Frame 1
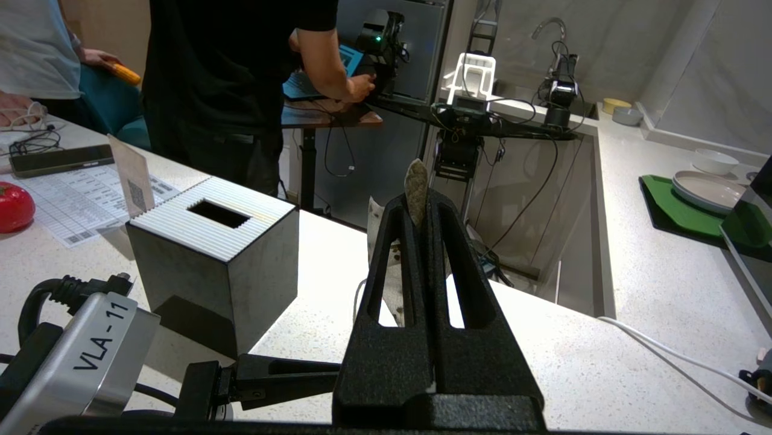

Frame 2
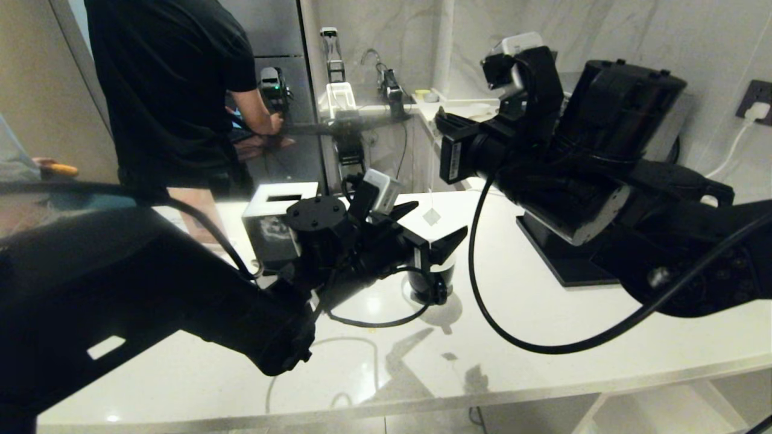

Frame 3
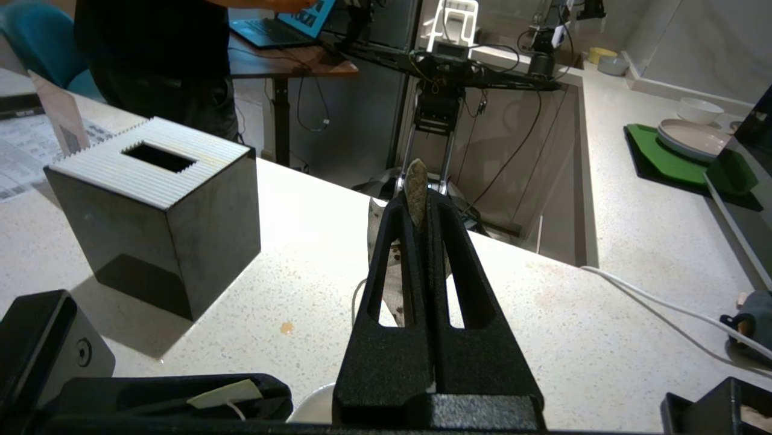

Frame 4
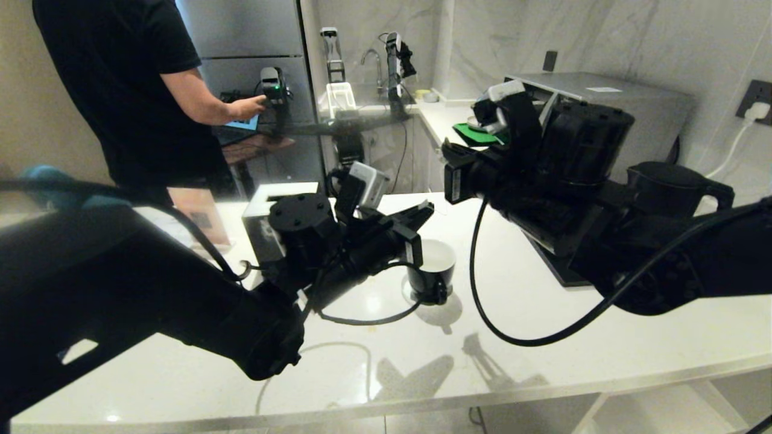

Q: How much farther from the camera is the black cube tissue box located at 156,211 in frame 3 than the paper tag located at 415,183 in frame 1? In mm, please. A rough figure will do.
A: 211 mm
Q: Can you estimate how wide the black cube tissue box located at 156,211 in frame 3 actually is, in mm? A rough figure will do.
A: Roughly 199 mm
